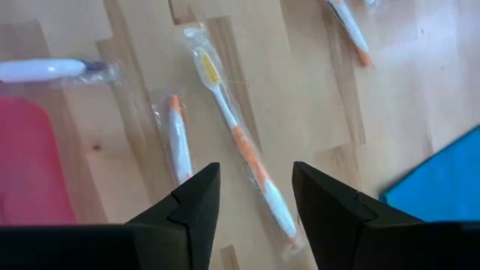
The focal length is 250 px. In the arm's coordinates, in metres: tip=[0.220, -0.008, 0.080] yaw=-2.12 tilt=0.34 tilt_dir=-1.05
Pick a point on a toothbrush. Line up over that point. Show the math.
Toothbrush: at (212, 81)
Where the gripper would land: (233, 148)
Error right in the picture ≈ -0.016 m
Error up in the picture ≈ 0.053 m
Picture right, in the arm's axes = (cos(yaw), sin(yaw)) = (cos(-2.12), sin(-2.12)) = (-0.522, -0.853)
Picture up, in the arm's axes = (-sin(yaw), cos(yaw)) = (0.853, -0.522)
Move = error right × picture right + error up × picture up = -0.016 × (-0.522, -0.853) + 0.053 × (0.853, -0.522) = (0.054, -0.014) m
New position = tip + move = (0.220, -0.008) + (0.054, -0.014) = (0.274, -0.022) m
Length of the move = √(0.054² + (-0.014)²) = 0.056 m
Lined up to begin with (within 0.02 m)? 0.056 ≥ 0.02, so no
